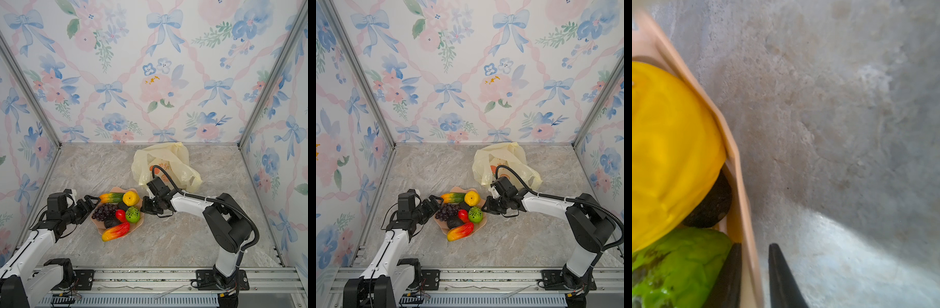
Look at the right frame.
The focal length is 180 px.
As for the green ball near x=673, y=265 and the point at x=909, y=256, the farther away is the point at x=909, y=256.
As for the point at x=794, y=40 and the point at x=711, y=33, the farther away is the point at x=711, y=33.
As for the point at x=833, y=295 and the point at x=641, y=290, the farther away is the point at x=833, y=295.
The camera sees the point at x=736, y=270 at a depth of 7.1cm.
Seen from the camera, the point at x=673, y=124 lies at a depth of 5.5cm.
The segment joining the point at x=909, y=256 and the point at x=794, y=40 has a length of 12.6cm.
As the crow flies, the point at x=711, y=33 to the green ball near x=673, y=265 is 15.0cm.
